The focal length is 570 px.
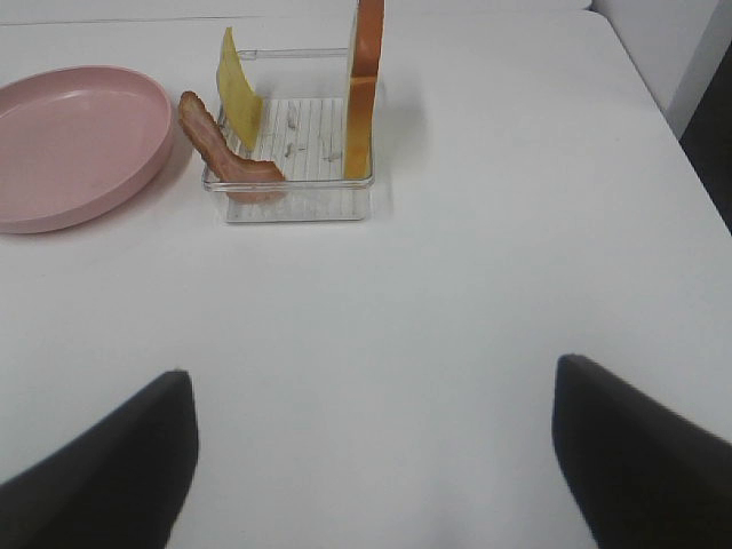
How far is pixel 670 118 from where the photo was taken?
57.5 cm

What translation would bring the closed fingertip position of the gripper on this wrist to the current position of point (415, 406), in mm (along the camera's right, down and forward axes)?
(32, 67, 247)

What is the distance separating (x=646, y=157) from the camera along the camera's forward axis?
517 mm

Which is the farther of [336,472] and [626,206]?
[626,206]

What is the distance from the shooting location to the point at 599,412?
9.9cm

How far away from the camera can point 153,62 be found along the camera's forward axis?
2.061ft

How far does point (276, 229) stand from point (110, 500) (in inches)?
15.46

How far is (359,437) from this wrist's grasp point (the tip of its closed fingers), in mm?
249

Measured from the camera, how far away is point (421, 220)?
47.4cm

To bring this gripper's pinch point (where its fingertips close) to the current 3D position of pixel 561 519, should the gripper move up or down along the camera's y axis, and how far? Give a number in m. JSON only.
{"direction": "down", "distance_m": 0.117}

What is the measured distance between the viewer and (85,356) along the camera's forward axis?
39.8cm

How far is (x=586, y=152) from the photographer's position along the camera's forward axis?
52.1cm

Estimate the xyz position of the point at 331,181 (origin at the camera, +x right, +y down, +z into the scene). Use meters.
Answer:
(-0.027, -0.056, 0.439)

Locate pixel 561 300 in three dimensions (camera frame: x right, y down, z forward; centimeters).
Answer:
(14.2, 3.4, 41.9)

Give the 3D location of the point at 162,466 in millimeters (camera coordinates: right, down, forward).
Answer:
(-36, 37, 101)

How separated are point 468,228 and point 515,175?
7.8 cm

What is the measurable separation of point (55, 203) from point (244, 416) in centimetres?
26.4

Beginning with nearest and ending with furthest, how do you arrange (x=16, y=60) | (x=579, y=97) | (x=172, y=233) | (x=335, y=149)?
(x=172, y=233), (x=335, y=149), (x=579, y=97), (x=16, y=60)

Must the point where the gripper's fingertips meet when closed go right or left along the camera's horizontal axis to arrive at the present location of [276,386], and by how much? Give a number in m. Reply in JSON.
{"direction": "left", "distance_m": 0.060}

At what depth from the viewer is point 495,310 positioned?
0.414 m

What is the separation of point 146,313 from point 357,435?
7.11 inches

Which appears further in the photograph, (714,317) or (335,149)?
(335,149)

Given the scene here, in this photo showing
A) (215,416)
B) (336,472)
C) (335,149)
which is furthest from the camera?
(335,149)

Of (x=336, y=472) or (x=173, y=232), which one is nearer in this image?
(x=336, y=472)

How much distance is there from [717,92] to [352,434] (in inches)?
18.85

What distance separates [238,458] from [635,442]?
302 millimetres

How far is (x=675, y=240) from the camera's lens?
453mm
